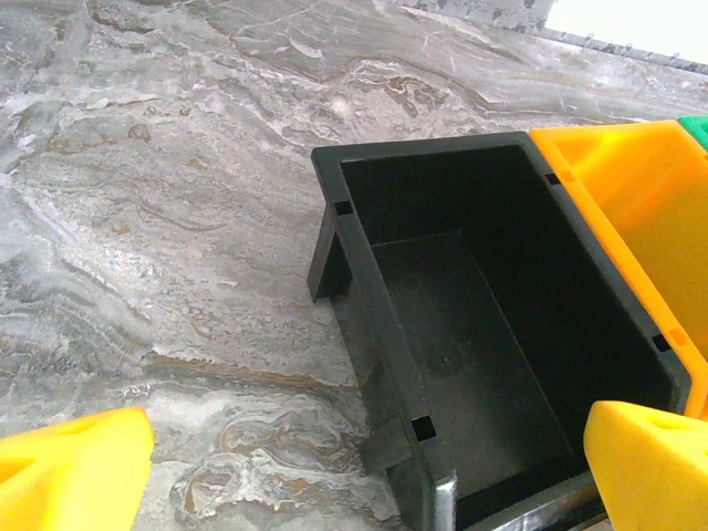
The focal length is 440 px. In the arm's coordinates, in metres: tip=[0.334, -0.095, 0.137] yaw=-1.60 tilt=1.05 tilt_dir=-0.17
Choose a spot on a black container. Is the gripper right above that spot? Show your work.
Black container: at (488, 318)
Where the gripper would land: (300, 491)
Error right in the picture ≈ 0.103 m
Error up in the picture ≈ 0.095 m
Picture right, in the arm's axes = (cos(yaw), sin(yaw)) = (cos(-1.60), sin(-1.60)) = (-0.029, -1.000)
Picture up, in the arm's axes = (-sin(yaw), cos(yaw)) = (1.000, -0.029)
Move = error right · picture right + error up · picture up = 0.103 · (-0.029, -1.000) + 0.095 · (1.000, -0.029) = (0.092, -0.106) m
Target = tip + move = (0.334, -0.095) + (0.092, -0.106) = (0.426, -0.201) m
Length of the move = √(0.092² + (-0.106)²) = 0.140 m
Lined up (within 0.02 m)? 0.140 ≥ 0.02, so no
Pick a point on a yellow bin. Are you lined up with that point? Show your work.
Yellow bin: at (635, 177)
Where the gripper would land: (300, 491)
Error right in the picture ≈ 0.192 m
Error up in the picture ≈ 0.178 m
Picture right, in the arm's axes = (cos(yaw), sin(yaw)) = (cos(-1.60), sin(-1.60)) = (-0.029, -1.000)
Picture up, in the arm's axes = (-sin(yaw), cos(yaw)) = (1.000, -0.029)
Move = error right · picture right + error up · picture up = 0.192 · (-0.029, -1.000) + 0.178 · (1.000, -0.029) = (0.172, -0.197) m
Target = tip + move = (0.334, -0.095) + (0.172, -0.197) = (0.506, -0.292) m
Length of the move = √(0.172² + (-0.197)²) = 0.262 m
Lined up (within 0.02 m)? 0.262 ≥ 0.02, so no
